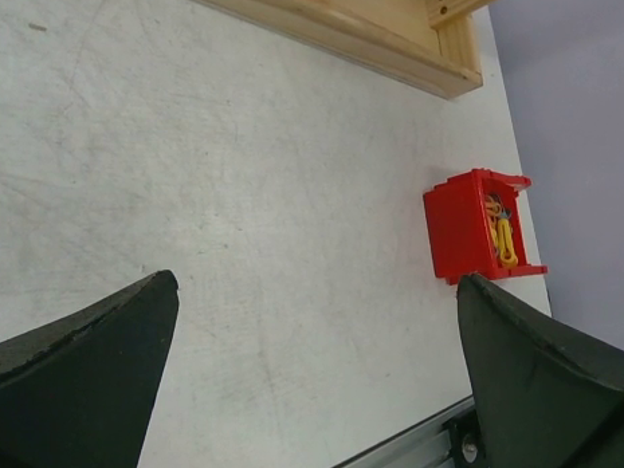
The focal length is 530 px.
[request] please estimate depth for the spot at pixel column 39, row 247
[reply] It's 32.0 cm away.
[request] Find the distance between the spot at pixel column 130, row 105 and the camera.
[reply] I'd estimate 37.7 cm.
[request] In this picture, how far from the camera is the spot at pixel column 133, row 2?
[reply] Depth: 39.2 cm.
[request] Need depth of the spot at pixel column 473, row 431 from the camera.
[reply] I'd estimate 57.1 cm.
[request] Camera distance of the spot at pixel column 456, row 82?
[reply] Close to 64.4 cm.
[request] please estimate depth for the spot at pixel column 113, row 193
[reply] 35.7 cm.
